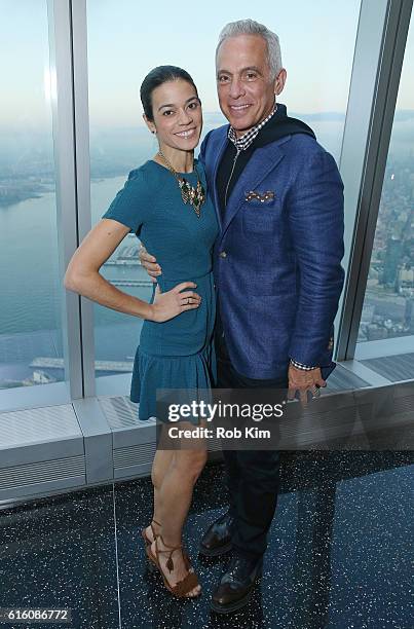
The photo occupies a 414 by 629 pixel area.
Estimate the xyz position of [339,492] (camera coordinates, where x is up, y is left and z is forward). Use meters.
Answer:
(-0.75, -0.55, 2.28)

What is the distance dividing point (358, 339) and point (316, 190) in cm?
178

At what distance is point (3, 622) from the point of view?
1.62 meters

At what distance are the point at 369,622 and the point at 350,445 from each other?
3.27 feet

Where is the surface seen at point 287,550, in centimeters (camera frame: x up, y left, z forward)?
(-85, -29, 196)

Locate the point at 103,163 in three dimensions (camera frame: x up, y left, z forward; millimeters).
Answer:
(597, 412, 2162)

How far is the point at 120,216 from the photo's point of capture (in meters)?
1.39

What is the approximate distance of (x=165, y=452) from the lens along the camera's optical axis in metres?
1.75

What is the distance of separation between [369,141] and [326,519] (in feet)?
5.41

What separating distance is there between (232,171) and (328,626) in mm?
1405

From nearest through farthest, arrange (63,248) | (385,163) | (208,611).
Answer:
(208,611), (63,248), (385,163)

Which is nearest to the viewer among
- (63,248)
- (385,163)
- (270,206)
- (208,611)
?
(270,206)

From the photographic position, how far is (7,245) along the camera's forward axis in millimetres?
2217

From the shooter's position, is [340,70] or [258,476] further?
[340,70]

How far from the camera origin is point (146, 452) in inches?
90.5

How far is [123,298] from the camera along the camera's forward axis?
60.9 inches

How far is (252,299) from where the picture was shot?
5.14ft

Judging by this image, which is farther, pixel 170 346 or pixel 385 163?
pixel 385 163

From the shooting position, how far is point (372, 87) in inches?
94.3

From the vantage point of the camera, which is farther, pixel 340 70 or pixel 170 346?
pixel 340 70

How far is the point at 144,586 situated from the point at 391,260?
2.03 m

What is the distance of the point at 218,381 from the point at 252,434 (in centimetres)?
21

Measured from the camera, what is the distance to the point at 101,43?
1985 millimetres
